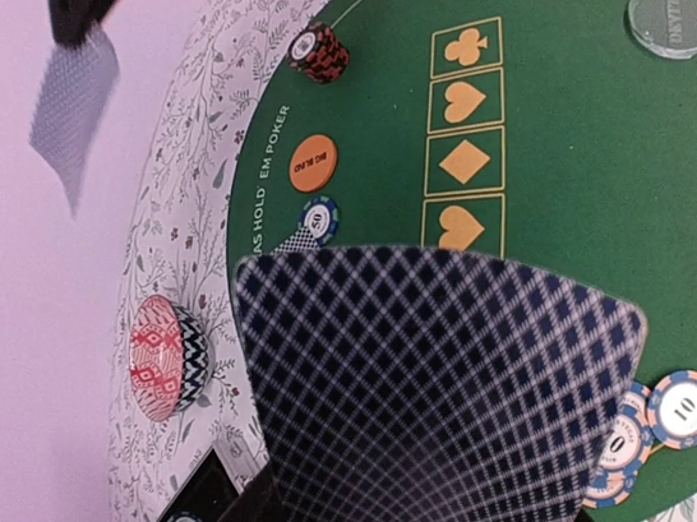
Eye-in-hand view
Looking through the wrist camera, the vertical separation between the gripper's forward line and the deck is 0.043 m up.
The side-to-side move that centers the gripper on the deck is 0.004 m to the right.
